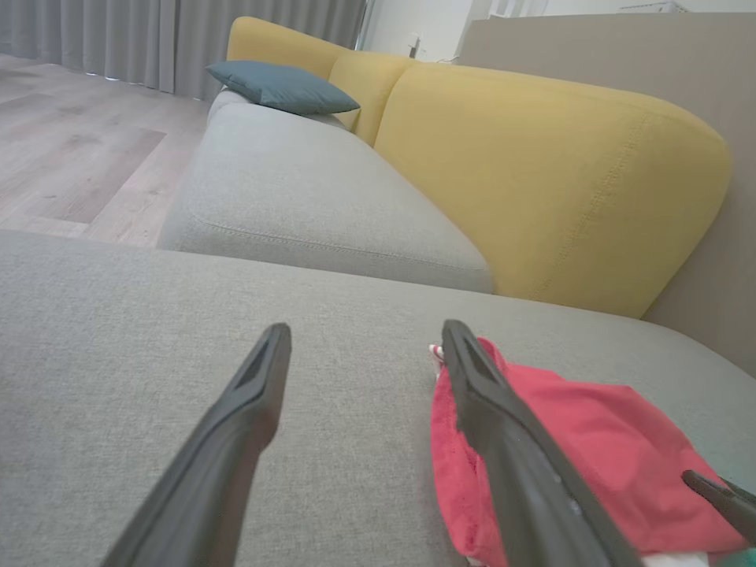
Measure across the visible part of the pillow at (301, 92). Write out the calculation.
Real size ~ 65.4 cm
Edges: (206, 67), (359, 107)
Size in the image = sqrt((359 - 206)**2 + (107 - 67)**2) = 158 px
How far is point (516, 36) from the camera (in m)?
1.29
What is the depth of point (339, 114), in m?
1.80
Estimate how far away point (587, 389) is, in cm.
25.7
